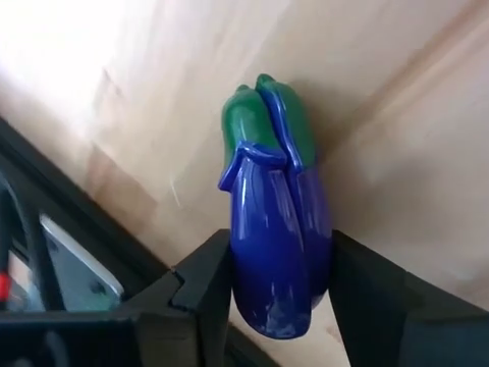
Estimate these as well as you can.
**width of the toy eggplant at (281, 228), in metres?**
Maybe 0.024 m.

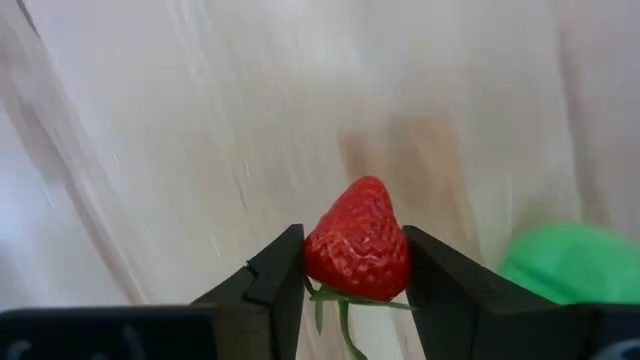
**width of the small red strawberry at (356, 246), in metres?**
Maybe 0.030 m.

